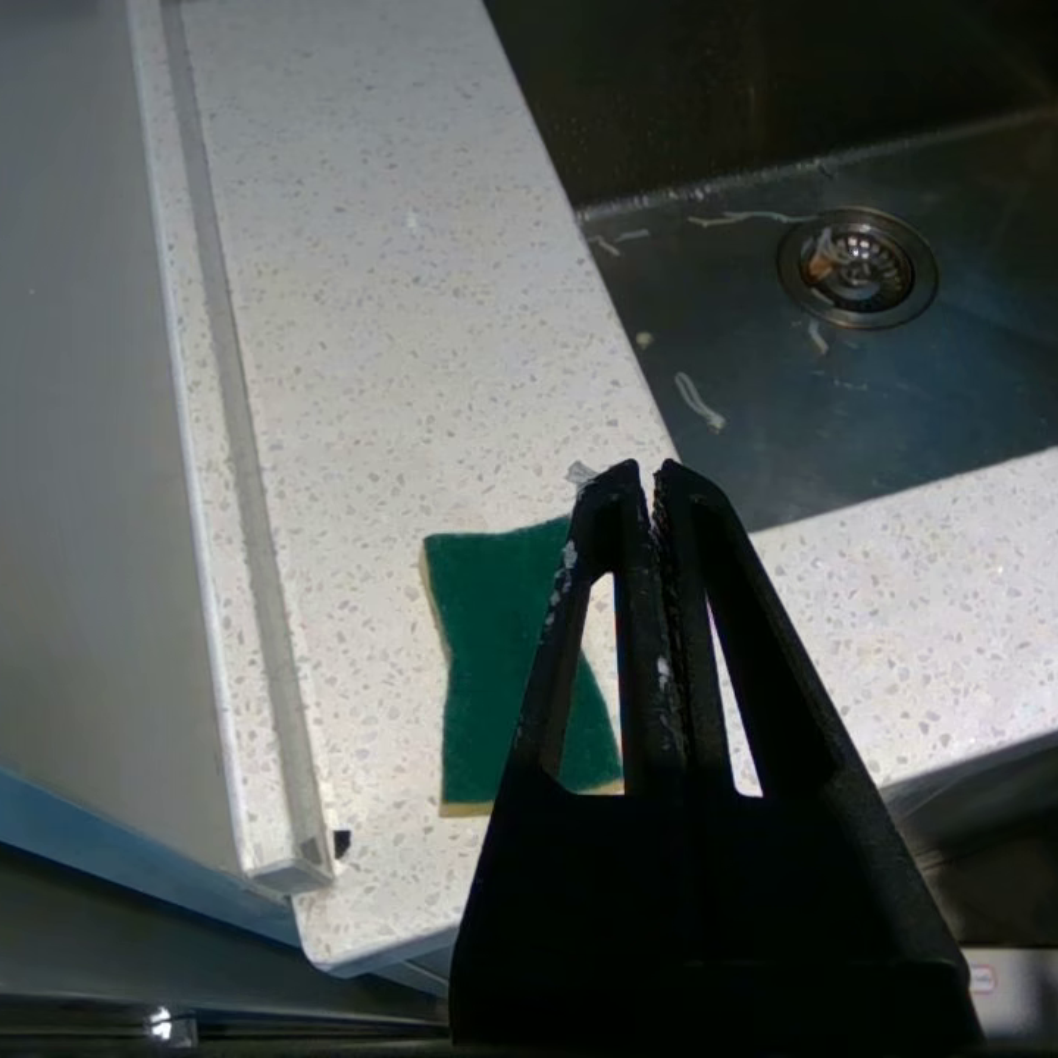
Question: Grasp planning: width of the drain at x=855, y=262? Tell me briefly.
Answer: A gripper closing on the drain at x=855, y=262 needs an opening of about 4.6 inches.

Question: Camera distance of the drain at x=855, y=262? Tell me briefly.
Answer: From the lens, the drain at x=855, y=262 is about 28.4 inches away.

